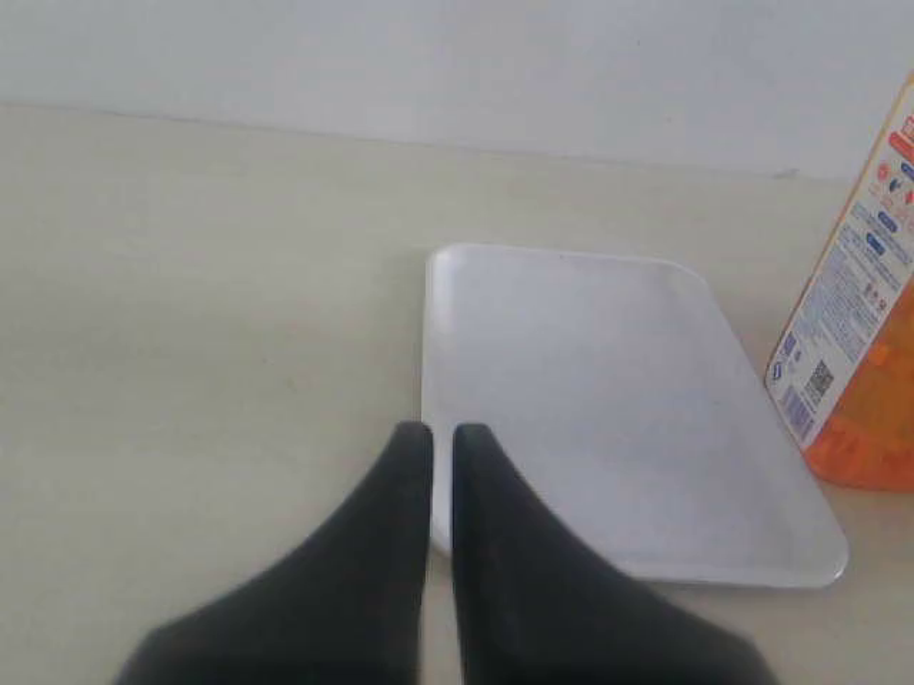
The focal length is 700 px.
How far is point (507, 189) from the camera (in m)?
0.621
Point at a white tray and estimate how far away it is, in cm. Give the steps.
Location: (604, 367)
Endpoints: (423, 400), (785, 430)
Size in pixels = √((785 - 423)² + (430 - 400)²) = 363 px
True size ≈ 20.0 cm
Distance from the camera = focal length · true size / size in pixels = 700 · 20.0 / 363 = 38.6 cm
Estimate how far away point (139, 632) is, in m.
0.269
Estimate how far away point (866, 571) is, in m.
0.326
